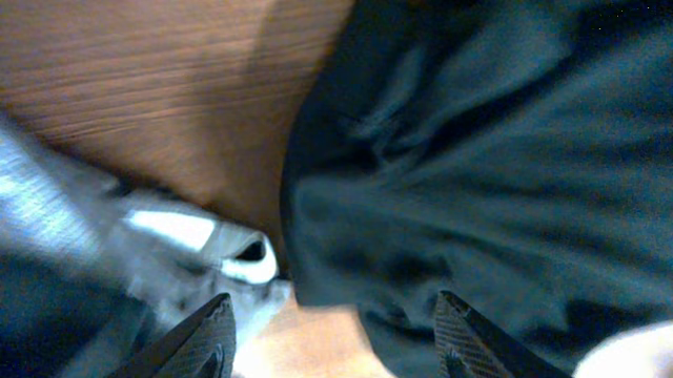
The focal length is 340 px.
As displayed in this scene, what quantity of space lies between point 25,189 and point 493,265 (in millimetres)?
285

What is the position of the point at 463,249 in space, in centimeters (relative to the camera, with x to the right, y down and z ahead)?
(8.9, 4.3, 24.3)

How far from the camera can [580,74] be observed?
21.0 centimetres

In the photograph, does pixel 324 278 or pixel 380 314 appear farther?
pixel 380 314

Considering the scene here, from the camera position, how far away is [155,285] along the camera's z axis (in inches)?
7.17

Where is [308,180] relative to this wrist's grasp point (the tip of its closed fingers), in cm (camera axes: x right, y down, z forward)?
(-1.6, -3.9, 10.8)

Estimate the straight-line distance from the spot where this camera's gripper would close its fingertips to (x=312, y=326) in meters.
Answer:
0.18

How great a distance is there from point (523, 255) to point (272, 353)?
0.666ft

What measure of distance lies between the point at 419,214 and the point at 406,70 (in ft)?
0.30

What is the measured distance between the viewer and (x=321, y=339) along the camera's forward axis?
266 millimetres

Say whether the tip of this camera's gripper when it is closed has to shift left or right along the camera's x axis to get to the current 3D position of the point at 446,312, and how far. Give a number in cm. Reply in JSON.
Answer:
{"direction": "right", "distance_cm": 2.8}

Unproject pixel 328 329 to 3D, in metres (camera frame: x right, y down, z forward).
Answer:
(-0.007, 0.108, 0.263)

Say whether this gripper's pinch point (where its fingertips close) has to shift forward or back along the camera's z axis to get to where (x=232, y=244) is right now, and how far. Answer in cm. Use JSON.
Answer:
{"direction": "forward", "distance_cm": 10.4}

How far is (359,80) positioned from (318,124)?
1.36 inches

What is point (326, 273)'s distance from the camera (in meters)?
0.23

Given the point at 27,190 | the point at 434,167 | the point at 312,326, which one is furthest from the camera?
the point at 312,326

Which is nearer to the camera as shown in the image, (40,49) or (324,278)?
(40,49)

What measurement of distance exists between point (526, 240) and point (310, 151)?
17.1cm

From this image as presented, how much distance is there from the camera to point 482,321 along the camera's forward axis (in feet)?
0.24

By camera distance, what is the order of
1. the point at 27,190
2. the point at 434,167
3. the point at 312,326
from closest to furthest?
the point at 27,190 < the point at 434,167 < the point at 312,326

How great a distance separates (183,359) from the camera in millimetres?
65

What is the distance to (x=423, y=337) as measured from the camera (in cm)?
26.7

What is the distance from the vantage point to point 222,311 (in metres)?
0.08

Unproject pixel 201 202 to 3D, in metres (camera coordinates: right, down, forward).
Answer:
(-0.083, 0.008, 0.207)

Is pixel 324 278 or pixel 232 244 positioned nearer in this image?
pixel 232 244

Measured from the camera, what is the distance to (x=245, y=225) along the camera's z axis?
0.22 m

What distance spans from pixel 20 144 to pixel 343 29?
175 mm
